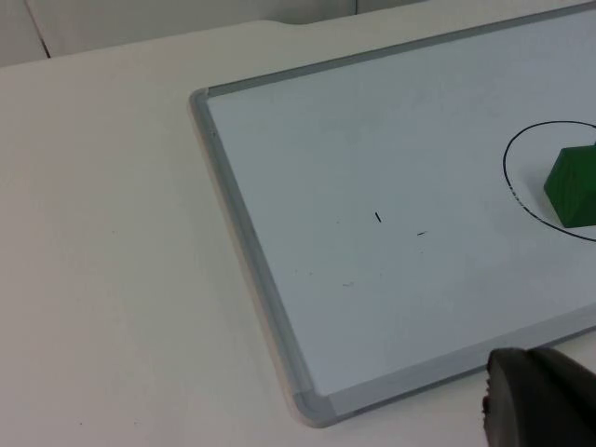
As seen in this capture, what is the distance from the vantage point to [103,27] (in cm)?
67.1

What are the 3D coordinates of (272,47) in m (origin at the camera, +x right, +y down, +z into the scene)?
(-0.035, -0.221, 0.681)

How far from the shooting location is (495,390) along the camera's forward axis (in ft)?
0.376

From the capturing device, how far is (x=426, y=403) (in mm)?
393

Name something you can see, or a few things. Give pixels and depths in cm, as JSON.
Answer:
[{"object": "green cube", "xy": [574, 185], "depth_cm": 47.3}]

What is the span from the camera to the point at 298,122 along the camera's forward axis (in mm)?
583

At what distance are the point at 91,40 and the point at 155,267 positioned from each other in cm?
35.3

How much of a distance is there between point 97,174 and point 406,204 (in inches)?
11.42

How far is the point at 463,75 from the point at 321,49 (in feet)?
0.546

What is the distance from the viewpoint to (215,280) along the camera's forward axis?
1.514ft

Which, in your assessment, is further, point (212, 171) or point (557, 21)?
point (557, 21)

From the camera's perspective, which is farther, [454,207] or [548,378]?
[454,207]

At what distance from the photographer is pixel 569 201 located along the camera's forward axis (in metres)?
0.481

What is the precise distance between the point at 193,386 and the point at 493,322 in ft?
0.737

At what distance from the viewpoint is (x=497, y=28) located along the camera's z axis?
690 millimetres

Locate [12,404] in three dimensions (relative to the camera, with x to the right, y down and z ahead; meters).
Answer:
(-0.199, 0.118, 0.397)

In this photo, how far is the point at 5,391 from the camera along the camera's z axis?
0.403 m

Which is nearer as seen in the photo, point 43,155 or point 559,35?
point 43,155
